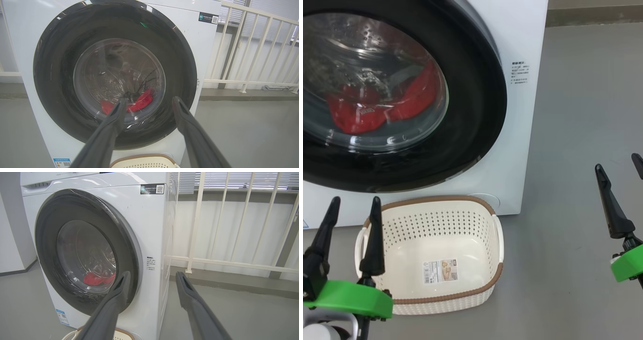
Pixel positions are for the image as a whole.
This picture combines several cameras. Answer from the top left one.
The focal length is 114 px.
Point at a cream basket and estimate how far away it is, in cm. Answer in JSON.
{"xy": [142, 161], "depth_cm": 48.0}
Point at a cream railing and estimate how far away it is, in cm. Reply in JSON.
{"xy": [259, 46], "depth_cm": 118.8}
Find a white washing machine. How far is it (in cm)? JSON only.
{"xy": [205, 46], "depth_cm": 36.4}
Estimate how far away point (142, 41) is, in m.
0.31
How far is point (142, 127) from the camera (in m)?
0.41
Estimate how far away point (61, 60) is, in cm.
30.4
